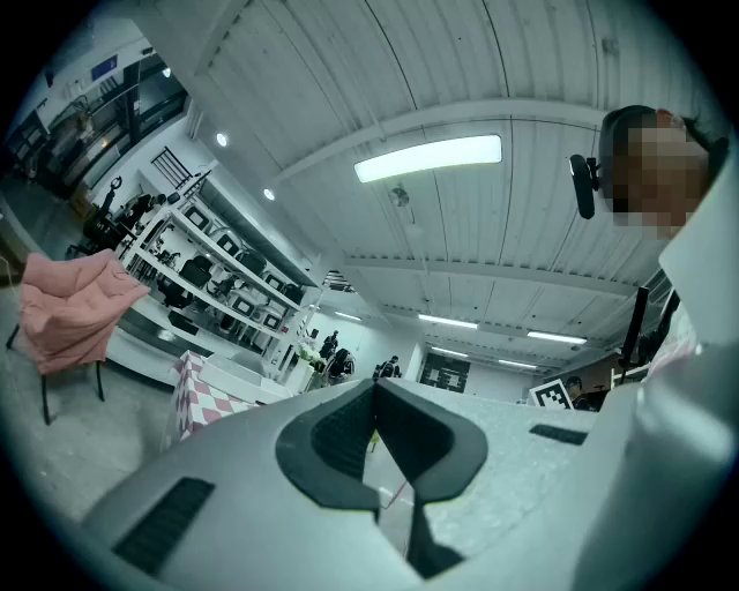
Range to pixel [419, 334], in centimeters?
519.1 centimeters
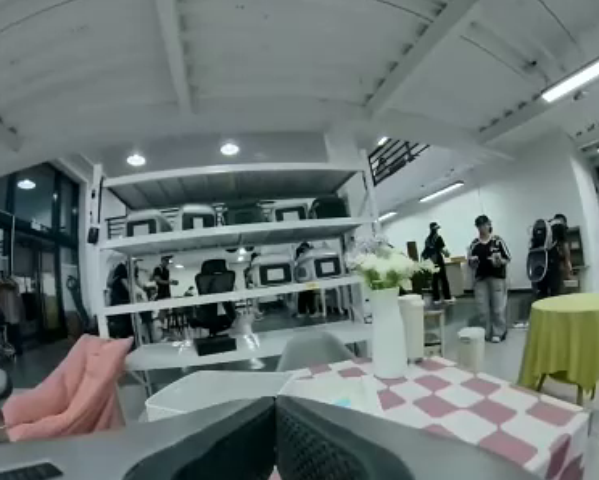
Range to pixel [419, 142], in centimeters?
304.6 centimeters
